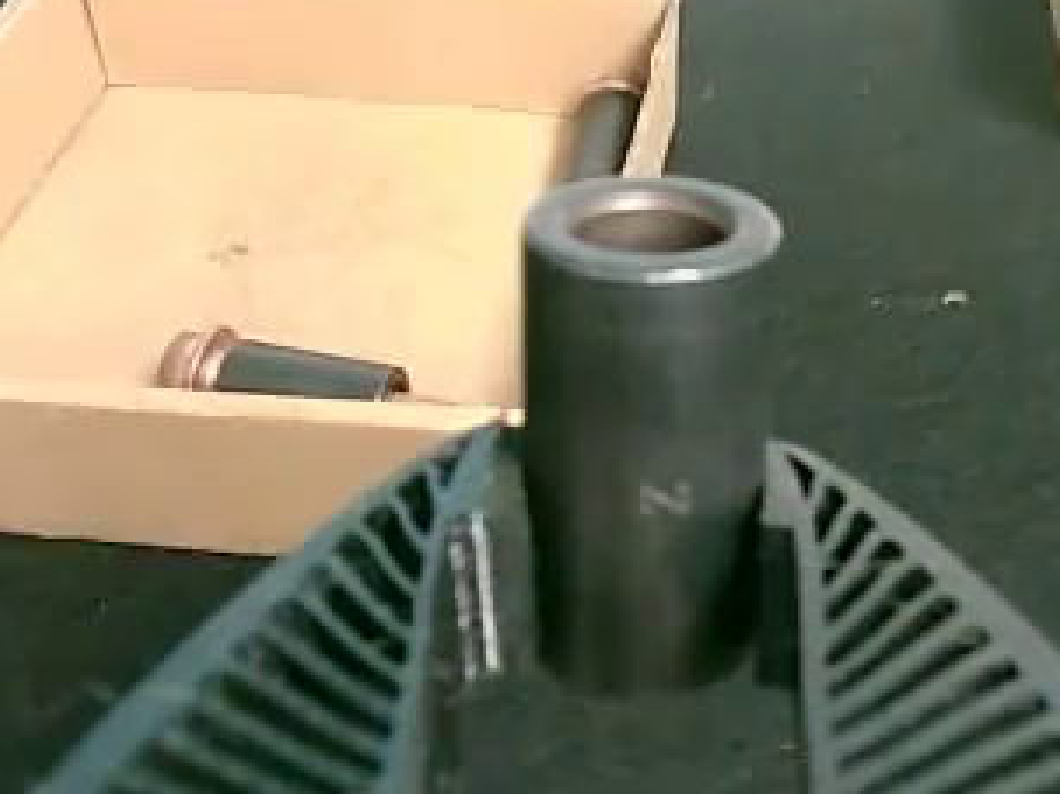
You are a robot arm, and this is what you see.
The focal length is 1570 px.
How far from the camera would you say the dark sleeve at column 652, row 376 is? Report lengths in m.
0.114 m

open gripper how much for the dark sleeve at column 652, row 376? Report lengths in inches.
0.7 in

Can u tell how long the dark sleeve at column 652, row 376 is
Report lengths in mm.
40 mm

